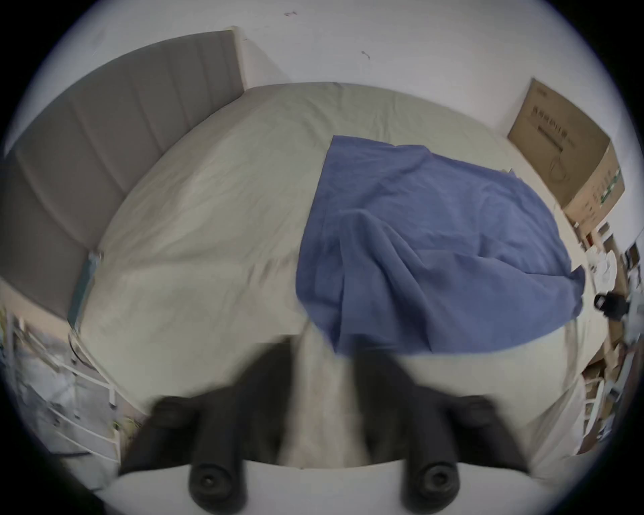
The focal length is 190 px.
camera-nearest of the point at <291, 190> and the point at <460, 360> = The point at <460, 360>
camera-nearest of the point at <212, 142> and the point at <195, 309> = The point at <195, 309>
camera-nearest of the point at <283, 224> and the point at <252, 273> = The point at <252, 273>
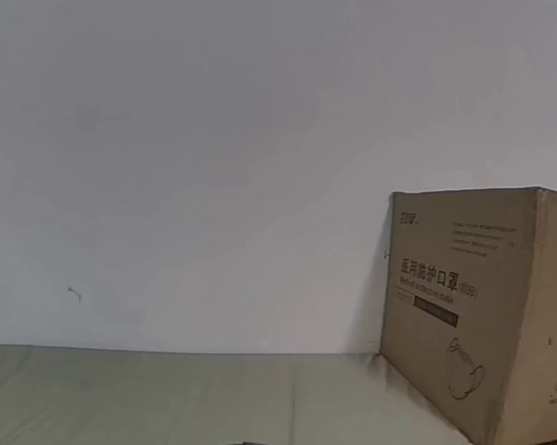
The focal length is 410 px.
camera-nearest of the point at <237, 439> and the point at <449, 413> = The point at <237, 439>
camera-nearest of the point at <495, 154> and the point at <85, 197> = The point at <85, 197>
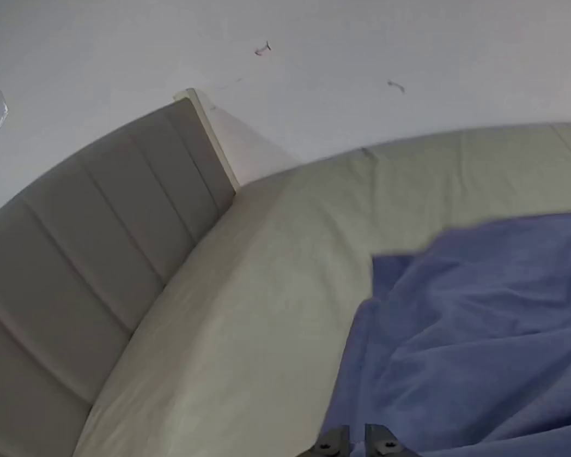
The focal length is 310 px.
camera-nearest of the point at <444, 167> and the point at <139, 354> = The point at <139, 354>
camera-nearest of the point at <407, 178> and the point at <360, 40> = The point at <407, 178>
